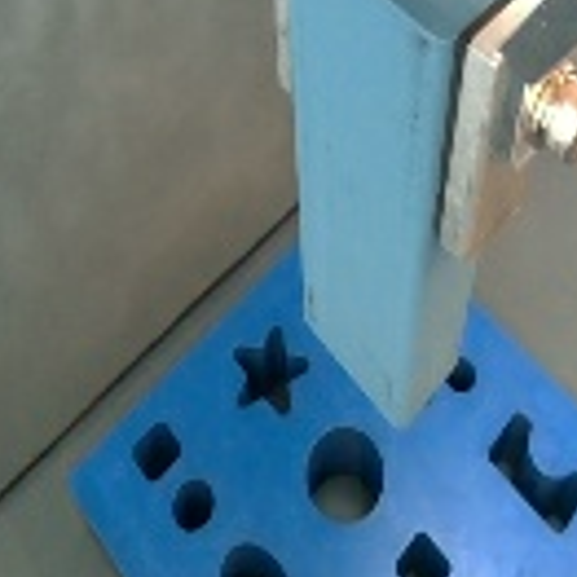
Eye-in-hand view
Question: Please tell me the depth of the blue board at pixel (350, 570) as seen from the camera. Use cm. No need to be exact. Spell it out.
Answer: thirty-six centimetres

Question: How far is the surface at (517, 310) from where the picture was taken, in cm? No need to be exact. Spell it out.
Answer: forty-eight centimetres

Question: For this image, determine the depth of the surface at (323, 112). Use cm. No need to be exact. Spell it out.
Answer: fifteen centimetres

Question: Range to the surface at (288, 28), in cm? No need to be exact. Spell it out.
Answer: fifteen centimetres

